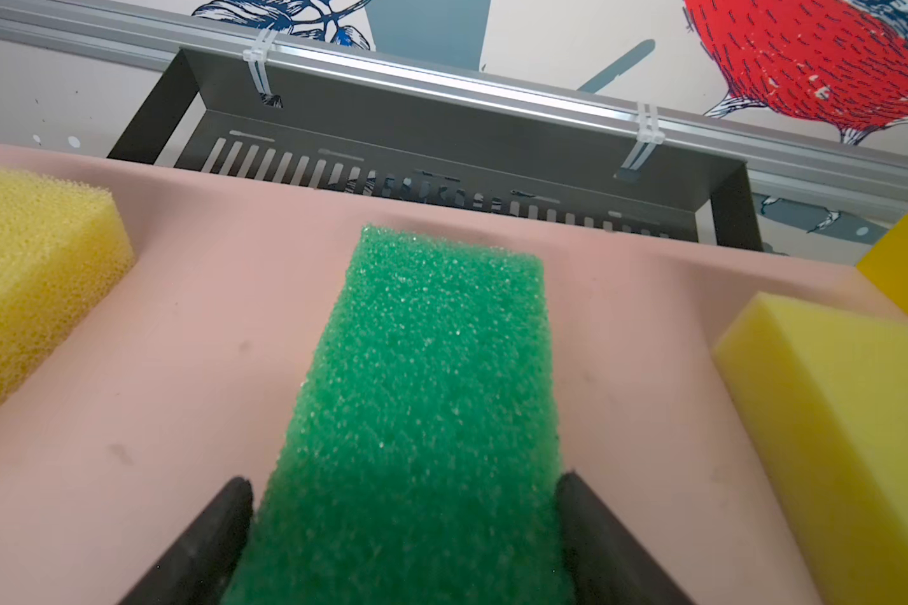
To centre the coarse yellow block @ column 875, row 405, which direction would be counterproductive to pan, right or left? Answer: left
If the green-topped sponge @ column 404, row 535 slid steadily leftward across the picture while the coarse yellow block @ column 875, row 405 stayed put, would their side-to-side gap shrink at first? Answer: no
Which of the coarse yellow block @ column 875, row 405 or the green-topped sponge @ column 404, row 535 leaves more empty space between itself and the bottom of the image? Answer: the coarse yellow block
